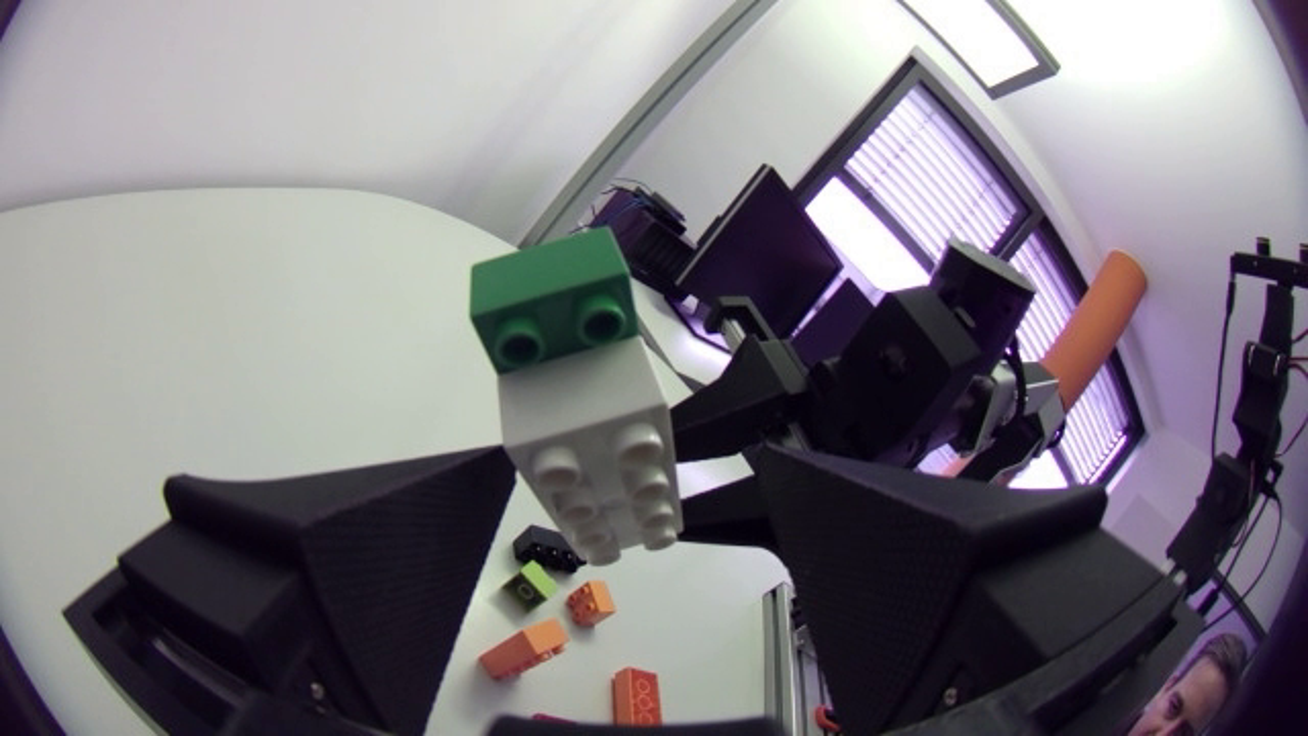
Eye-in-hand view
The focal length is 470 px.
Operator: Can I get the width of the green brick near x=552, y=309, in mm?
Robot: 30 millimeters
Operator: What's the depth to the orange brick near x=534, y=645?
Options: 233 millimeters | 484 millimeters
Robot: 233 millimeters
